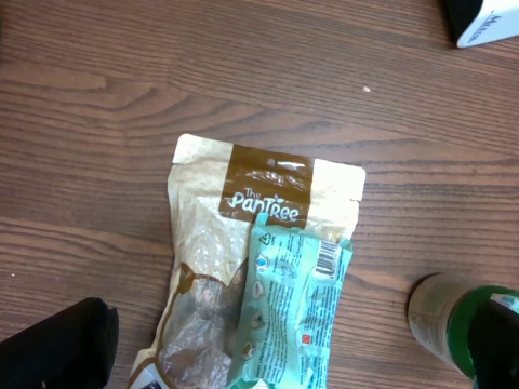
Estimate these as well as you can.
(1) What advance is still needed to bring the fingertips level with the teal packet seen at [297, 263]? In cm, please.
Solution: 13.2cm.
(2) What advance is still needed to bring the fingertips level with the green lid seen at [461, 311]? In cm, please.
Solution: 9.8cm.
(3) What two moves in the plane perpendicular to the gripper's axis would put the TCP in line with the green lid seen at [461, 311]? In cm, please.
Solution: You'd move 11.6cm to the right and 9.4cm down.
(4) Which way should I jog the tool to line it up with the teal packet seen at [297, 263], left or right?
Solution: Going by the photo, right.
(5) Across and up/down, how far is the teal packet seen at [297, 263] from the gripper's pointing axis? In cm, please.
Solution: Go 1.2cm to the right and 8.1cm down.
